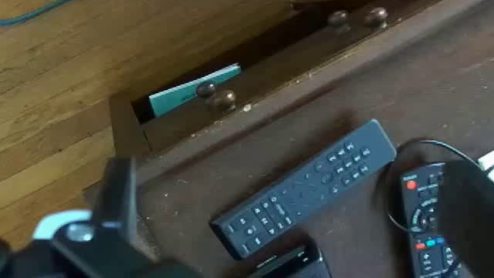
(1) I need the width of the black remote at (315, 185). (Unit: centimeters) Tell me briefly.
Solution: The breadth of the black remote at (315, 185) is about 4.6 centimeters.
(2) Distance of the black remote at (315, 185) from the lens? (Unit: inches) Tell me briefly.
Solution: Seen from the camera, the black remote at (315, 185) lies at a depth of 20.4 inches.
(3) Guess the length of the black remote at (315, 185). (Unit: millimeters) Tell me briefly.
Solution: The maximum extent of the black remote at (315, 185) is roughly 179 millimeters.
